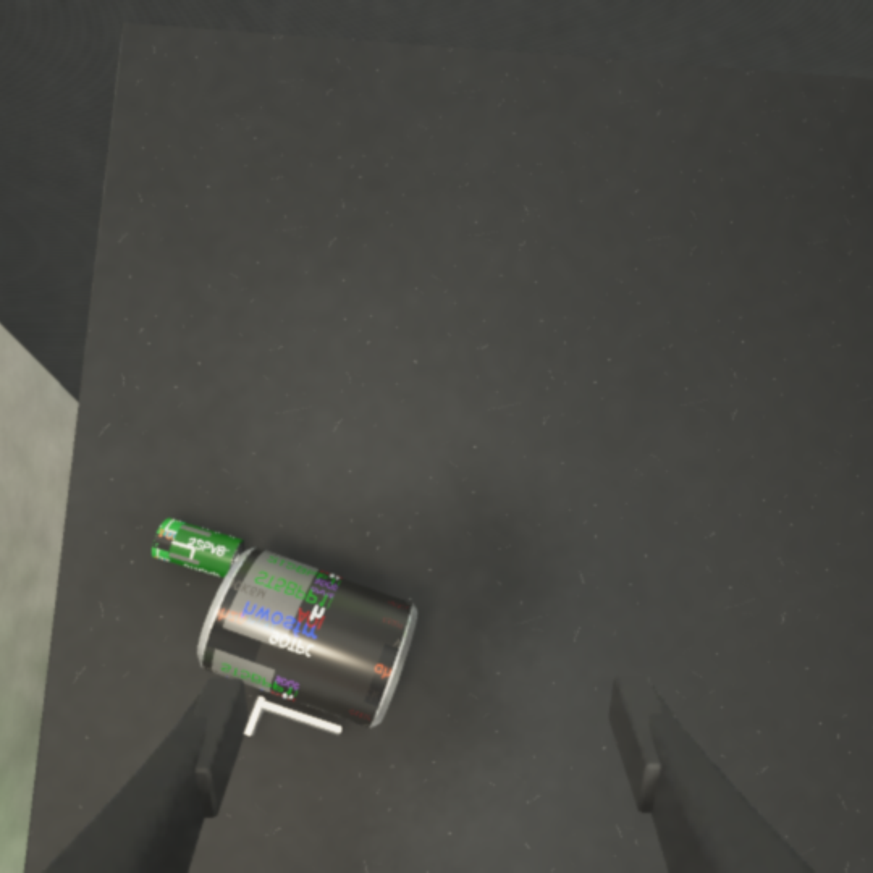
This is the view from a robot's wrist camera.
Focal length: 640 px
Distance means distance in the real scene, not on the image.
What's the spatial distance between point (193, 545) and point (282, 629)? 95 millimeters
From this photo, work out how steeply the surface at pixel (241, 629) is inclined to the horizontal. 17°
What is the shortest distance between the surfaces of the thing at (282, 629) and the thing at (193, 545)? 8 millimeters
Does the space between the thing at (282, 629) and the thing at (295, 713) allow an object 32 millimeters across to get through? no
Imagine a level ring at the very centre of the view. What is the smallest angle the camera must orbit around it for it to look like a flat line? 69°
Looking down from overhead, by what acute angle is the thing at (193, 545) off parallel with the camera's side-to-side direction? 15°
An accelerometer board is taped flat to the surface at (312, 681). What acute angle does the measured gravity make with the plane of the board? 50°
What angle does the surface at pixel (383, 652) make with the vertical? 85°
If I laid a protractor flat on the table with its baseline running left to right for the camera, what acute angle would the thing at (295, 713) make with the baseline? 18°
